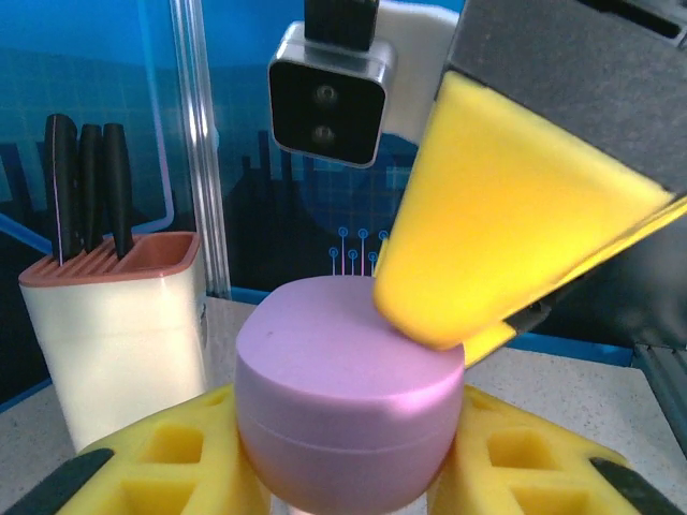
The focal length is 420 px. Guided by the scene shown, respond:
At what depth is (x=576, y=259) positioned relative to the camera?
0.180 feet

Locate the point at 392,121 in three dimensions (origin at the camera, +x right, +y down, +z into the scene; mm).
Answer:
(18, -51, 157)

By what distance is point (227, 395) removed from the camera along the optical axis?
7.8cm

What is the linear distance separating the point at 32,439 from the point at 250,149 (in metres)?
0.522

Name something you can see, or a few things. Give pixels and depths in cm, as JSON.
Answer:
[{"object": "case", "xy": [349, 386], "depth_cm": 5.6}]

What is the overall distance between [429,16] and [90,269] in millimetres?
328

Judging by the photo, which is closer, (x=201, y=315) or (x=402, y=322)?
(x=402, y=322)

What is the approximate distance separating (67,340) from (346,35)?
329 millimetres

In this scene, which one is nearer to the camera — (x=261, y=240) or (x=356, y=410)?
(x=356, y=410)

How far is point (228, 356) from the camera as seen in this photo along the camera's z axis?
1.931 feet

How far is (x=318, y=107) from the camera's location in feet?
0.496

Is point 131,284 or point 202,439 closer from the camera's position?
point 202,439

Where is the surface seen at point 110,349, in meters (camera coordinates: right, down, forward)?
(-0.192, 0.076, 0.340)

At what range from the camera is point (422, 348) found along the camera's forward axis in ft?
0.224

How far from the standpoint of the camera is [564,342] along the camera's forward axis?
632mm

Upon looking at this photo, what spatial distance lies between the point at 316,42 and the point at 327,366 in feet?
0.381

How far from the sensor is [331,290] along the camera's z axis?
0.296 feet

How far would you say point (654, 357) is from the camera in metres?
0.563
